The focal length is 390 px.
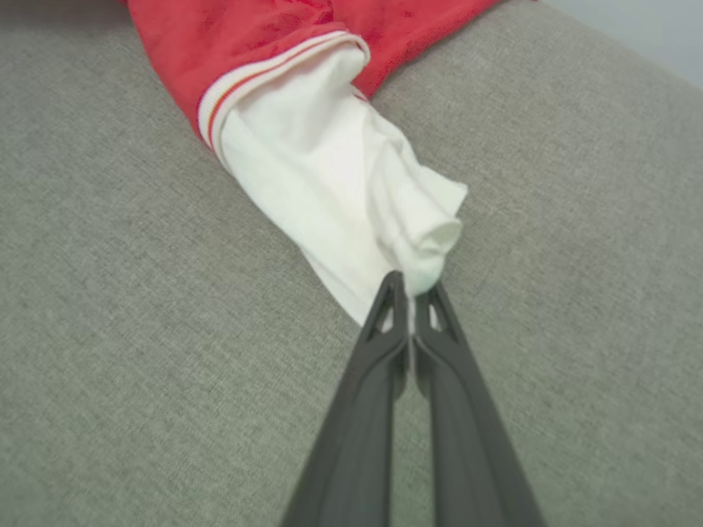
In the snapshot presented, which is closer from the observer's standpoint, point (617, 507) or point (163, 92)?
point (617, 507)

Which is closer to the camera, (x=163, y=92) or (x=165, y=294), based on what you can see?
(x=165, y=294)

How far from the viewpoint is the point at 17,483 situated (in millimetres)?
144

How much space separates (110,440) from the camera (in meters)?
0.15

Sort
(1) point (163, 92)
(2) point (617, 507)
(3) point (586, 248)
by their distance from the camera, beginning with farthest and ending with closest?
(1) point (163, 92) → (3) point (586, 248) → (2) point (617, 507)

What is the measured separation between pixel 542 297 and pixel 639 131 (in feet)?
0.45

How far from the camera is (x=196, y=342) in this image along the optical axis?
0.15 meters

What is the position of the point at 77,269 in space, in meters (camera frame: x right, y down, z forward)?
(-0.108, 0.002, 0.167)

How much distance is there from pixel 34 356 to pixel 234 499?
92mm

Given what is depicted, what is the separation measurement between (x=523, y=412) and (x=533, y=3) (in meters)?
0.29

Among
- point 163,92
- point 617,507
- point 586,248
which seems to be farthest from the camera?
point 163,92

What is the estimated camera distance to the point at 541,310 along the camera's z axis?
0.523 ft

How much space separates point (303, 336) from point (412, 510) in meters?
0.07

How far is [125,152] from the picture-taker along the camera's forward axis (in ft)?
0.61

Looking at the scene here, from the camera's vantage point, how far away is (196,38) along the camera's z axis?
0.608 ft

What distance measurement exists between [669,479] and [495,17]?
10.92 inches

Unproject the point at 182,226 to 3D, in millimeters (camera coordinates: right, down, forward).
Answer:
(-70, -15, 172)

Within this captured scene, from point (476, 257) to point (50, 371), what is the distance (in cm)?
17.1

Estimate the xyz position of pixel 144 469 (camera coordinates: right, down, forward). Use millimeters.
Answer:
(-71, 71, 142)

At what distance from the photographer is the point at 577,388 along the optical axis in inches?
5.82

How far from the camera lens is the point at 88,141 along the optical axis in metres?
0.19

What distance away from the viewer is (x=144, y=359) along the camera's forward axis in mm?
154

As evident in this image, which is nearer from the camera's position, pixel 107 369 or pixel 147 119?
pixel 107 369
